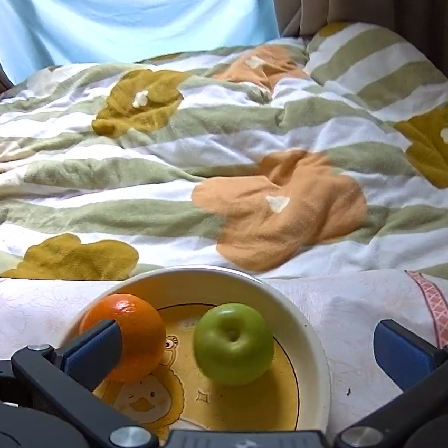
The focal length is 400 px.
Q: If you walked around to the far side and faced the camera, would the green apple be on your right or left relative to the orange at pixel (137, 318)?
A: left
Q: Would pushing the orange at pixel (137, 318) away from the green apple send it rightward in this image?
A: no
